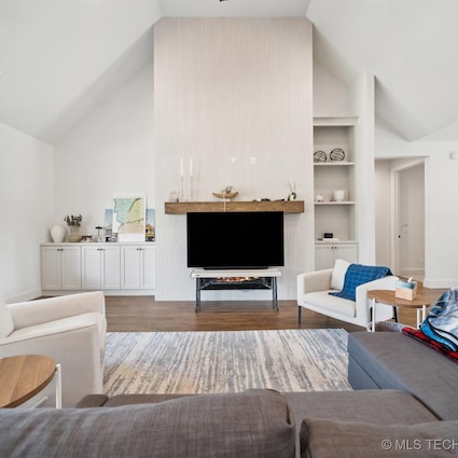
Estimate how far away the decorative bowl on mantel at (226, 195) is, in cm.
439.8
